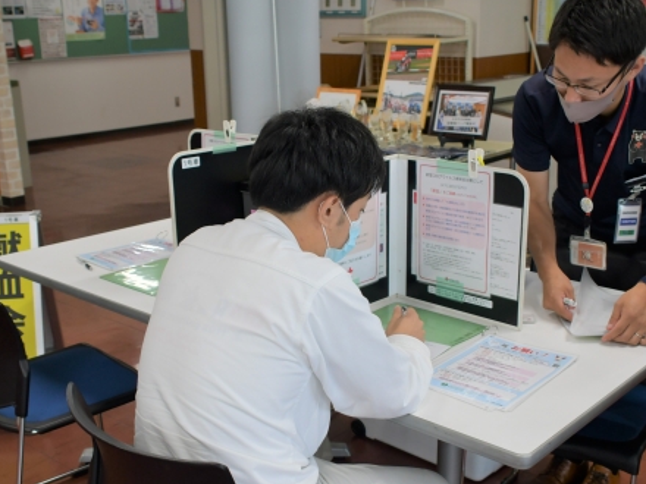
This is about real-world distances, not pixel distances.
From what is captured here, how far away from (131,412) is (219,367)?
1.86 metres

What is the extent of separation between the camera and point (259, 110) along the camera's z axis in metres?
3.50

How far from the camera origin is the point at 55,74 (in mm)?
8432

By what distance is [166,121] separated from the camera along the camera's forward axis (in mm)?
9739

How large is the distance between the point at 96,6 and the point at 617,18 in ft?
25.5

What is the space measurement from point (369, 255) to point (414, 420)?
61 cm

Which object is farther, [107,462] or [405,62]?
[405,62]

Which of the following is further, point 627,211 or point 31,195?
point 31,195

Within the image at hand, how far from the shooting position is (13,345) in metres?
1.96

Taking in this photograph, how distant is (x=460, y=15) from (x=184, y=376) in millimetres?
6053

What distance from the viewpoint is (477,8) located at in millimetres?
6710

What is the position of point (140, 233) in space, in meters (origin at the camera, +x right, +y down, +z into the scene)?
(-0.65, -0.03, 2.81)

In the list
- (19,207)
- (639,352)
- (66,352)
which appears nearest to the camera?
(639,352)

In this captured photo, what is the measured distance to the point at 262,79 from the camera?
137 inches

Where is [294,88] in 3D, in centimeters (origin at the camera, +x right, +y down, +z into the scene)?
(-13, -68, 357)

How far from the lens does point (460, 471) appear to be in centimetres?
189

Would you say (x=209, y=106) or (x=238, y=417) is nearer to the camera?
(x=238, y=417)

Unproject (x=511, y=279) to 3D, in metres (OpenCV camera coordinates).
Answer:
(0.44, 0.09, 1.86)

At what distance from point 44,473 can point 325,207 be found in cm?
171

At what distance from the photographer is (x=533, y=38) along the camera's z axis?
284 inches

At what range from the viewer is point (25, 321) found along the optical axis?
2.87 m

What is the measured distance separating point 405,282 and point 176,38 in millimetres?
8056

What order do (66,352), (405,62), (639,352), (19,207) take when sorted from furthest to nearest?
(19,207)
(405,62)
(66,352)
(639,352)
